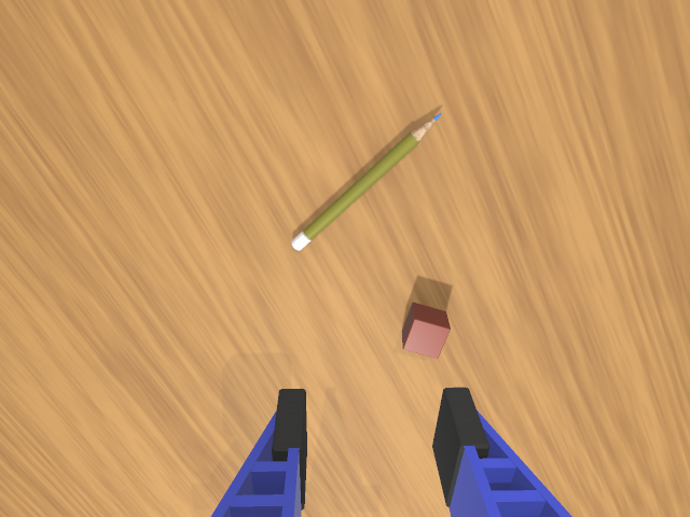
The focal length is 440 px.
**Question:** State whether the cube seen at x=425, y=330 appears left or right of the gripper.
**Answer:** Right

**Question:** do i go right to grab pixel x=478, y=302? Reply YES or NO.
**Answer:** YES

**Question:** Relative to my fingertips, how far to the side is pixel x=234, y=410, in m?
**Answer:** Left 0.084 metres

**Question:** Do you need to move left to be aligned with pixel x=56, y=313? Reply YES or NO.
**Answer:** YES

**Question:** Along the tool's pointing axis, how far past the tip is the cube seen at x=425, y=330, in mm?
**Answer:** 141 millimetres

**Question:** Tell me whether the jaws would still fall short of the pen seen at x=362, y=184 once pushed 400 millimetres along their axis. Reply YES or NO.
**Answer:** NO

